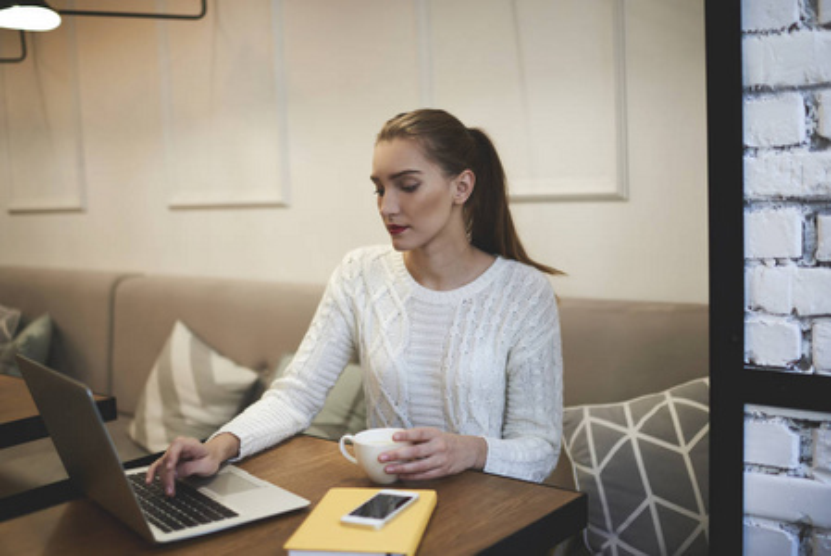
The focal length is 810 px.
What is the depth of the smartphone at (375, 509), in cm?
99.0
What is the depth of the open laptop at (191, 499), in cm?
106.0
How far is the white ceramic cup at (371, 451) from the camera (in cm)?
114.8
